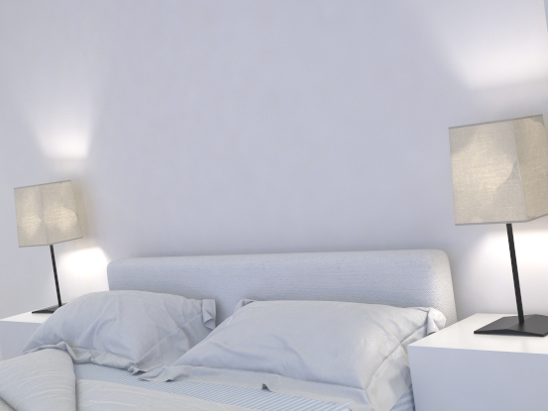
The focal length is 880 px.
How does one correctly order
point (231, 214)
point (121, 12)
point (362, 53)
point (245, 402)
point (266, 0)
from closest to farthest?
1. point (245, 402)
2. point (362, 53)
3. point (266, 0)
4. point (231, 214)
5. point (121, 12)

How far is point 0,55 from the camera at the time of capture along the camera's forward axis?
14.1 ft

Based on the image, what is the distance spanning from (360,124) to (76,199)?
164 centimetres

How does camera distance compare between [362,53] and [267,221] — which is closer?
[362,53]

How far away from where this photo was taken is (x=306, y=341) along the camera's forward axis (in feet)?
8.52

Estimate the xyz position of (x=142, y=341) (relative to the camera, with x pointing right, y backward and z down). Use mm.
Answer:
(-465, -3074, 479)

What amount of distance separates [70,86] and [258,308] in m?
1.67

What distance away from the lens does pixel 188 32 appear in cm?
343

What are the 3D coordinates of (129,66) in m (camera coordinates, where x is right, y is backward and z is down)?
(-0.62, -3.69, -0.59)

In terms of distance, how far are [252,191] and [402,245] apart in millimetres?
669

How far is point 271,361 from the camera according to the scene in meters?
2.65

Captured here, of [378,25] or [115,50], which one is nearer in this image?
[378,25]

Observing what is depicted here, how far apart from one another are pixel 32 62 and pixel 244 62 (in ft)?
4.53

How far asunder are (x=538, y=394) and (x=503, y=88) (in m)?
0.90

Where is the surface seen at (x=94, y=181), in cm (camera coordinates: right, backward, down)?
(-82, -395, -11)

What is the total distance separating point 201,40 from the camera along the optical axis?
339cm

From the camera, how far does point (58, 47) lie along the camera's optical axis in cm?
399

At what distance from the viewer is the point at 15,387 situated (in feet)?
8.95

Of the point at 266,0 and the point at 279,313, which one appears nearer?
the point at 279,313

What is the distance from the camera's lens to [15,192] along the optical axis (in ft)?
12.8

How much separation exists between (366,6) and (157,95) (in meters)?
1.07

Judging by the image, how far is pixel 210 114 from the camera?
3.42 m

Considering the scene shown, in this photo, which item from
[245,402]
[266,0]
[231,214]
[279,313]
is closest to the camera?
[245,402]
